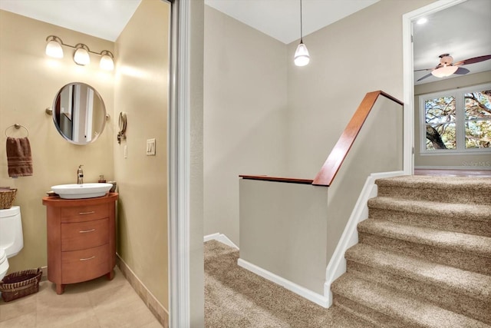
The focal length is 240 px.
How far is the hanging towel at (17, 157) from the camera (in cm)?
214.1
